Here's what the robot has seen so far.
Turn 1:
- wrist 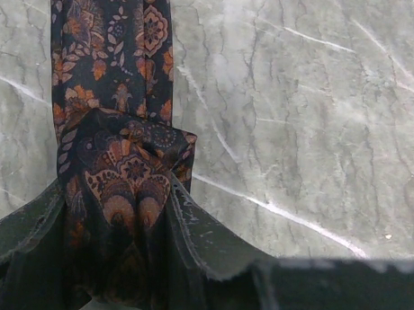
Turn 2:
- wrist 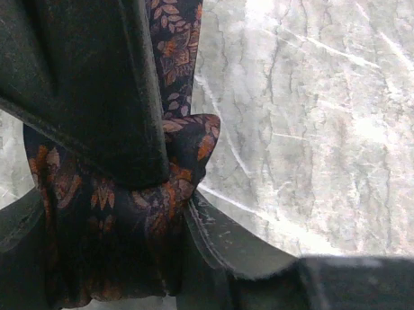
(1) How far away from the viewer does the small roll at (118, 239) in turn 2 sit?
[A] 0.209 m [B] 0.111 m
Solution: B
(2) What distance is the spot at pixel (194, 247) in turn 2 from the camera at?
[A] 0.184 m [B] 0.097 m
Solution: B
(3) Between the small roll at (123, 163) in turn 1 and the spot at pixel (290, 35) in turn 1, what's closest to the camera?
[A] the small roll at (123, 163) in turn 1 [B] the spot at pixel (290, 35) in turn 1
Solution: A
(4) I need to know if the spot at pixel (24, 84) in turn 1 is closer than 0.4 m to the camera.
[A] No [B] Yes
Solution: B
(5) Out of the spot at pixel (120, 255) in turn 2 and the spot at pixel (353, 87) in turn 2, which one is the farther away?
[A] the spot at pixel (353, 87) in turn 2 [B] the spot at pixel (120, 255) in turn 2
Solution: A
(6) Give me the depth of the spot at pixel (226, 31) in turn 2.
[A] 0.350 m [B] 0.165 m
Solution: B
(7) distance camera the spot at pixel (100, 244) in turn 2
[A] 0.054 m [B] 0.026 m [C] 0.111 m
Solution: C
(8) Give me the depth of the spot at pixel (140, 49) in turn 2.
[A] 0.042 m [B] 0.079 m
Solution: B
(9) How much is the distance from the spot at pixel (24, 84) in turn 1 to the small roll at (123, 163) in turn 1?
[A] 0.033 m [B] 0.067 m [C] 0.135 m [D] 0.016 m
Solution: B
